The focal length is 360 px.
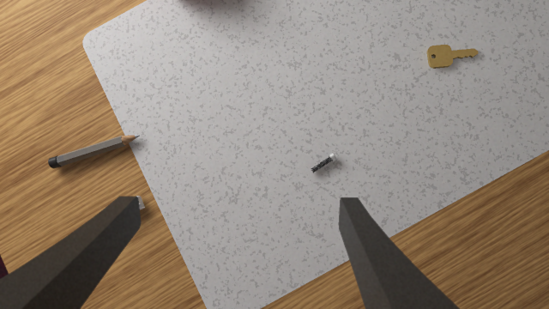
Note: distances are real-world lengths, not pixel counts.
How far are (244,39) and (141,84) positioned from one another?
0.355ft

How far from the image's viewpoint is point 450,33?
334 millimetres

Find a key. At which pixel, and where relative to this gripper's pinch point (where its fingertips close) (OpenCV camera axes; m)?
(447, 55), offset (0.170, -0.112, 0.177)

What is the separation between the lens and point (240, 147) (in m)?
0.334

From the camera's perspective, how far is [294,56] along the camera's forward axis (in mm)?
343

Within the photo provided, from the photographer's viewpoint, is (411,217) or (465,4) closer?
(411,217)

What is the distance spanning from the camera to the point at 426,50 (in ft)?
1.095

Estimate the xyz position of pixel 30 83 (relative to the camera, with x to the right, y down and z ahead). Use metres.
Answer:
(-0.242, -0.070, 0.362)

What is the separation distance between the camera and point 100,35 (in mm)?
363

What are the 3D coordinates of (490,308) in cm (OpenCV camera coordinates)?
(17.6, 12.5, 29.7)

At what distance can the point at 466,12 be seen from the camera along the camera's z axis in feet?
1.103

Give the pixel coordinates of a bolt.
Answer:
[324, 162]

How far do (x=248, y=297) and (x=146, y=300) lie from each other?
0.091 m

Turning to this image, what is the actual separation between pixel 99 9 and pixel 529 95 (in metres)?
0.415

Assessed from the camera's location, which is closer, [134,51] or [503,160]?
[503,160]

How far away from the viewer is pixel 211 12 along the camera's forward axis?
1.172 ft

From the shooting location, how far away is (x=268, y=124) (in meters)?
0.335

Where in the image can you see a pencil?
(90, 150)

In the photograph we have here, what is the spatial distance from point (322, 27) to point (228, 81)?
4.01 inches
